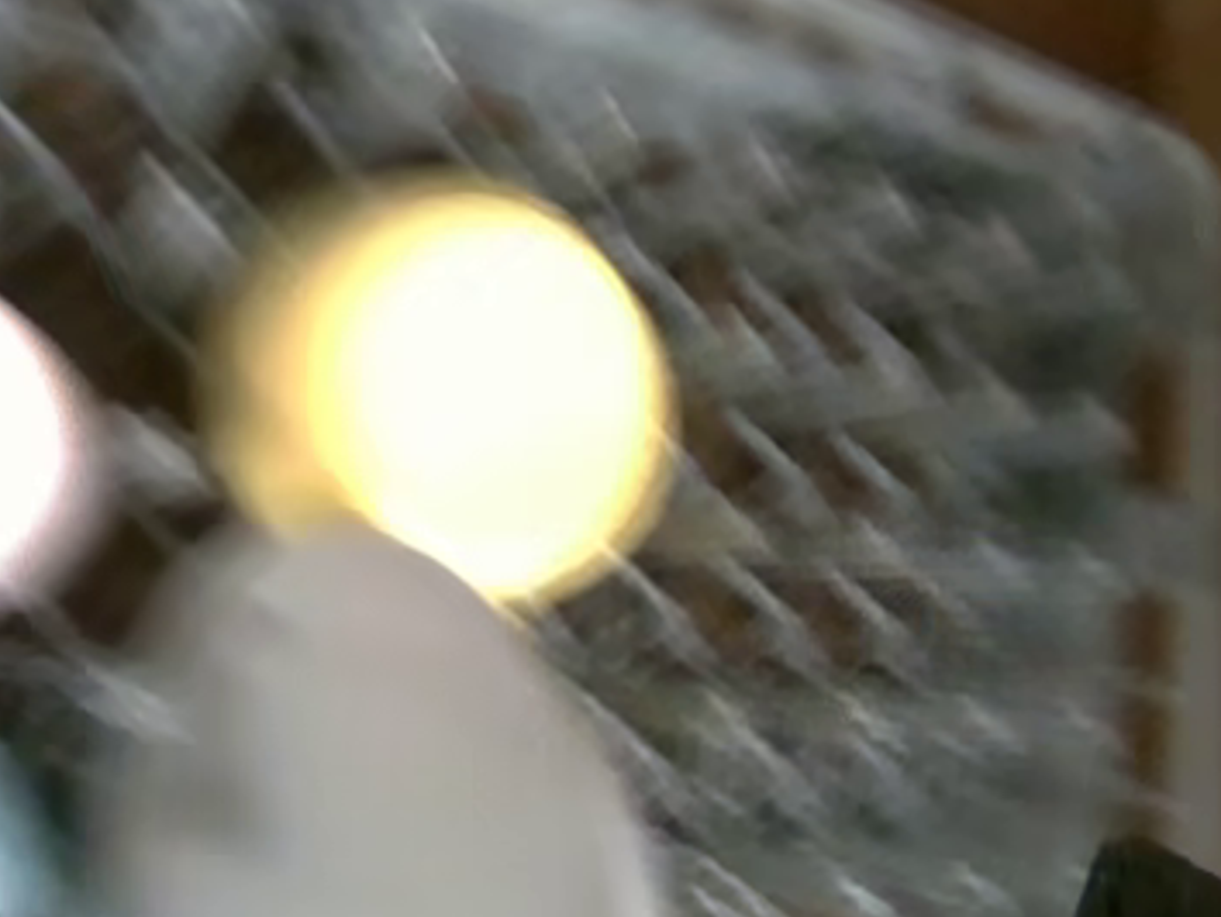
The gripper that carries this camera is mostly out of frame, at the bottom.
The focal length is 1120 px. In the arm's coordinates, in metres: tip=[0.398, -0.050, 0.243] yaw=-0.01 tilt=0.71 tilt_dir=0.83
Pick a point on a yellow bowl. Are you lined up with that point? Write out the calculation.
Yellow bowl: pixel (439, 391)
Where the gripper would land, going straight down: (79, 670)
Error right in the picture ≈ 0.068 m
Error up in the picture ≈ 0.071 m
Picture right, in the arm's axes = (cos(yaw), sin(yaw)) = (cos(-0.01), sin(-0.01)) = (1.000, -0.010)
Picture up, in the arm's axes = (-sin(yaw), cos(yaw)) = (0.010, 1.000)
Move = error right × picture right + error up × picture up = 0.068 × (1.000, -0.010) + 0.071 × (0.010, 1.000) = (0.069, 0.070) m
New position = tip + move = (0.398, -0.050) + (0.069, 0.070) = (0.467, 0.020) m
Distance to move = √(0.069² + 0.070²) = 0.098 m
Lined up (within 0.02 m)? 0.098 ≥ 0.02, so no
